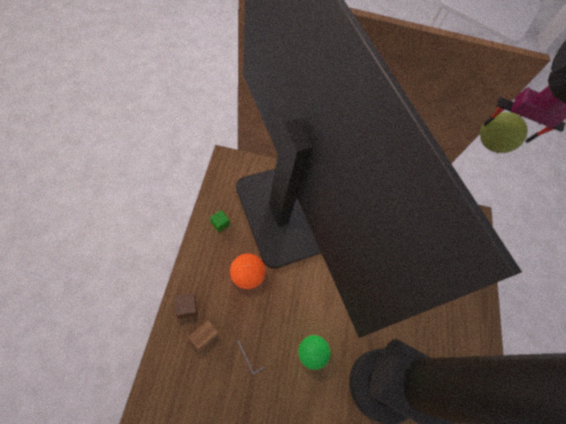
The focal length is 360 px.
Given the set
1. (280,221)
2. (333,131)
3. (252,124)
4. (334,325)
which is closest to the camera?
(333,131)

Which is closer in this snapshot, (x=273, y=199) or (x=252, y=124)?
(x=273, y=199)

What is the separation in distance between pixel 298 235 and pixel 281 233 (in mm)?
35

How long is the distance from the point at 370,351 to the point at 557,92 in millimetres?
512

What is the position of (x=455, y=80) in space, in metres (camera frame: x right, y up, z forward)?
(0.416, 0.316, 0.871)

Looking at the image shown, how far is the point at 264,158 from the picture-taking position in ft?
2.766

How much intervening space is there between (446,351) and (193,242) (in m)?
0.539

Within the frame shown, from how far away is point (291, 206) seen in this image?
0.691 m

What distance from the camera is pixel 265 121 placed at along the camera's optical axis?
722 mm

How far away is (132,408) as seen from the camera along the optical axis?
0.598 meters

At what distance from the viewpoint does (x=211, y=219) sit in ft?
2.397

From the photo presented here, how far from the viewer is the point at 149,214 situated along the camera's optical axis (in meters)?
1.577

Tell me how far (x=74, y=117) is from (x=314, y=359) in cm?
170.3

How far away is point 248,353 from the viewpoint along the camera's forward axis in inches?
25.79

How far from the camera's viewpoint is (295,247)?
744mm

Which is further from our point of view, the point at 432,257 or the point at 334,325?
the point at 334,325

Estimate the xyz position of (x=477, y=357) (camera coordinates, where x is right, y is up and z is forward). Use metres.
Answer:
(0.202, -0.151, 0.377)
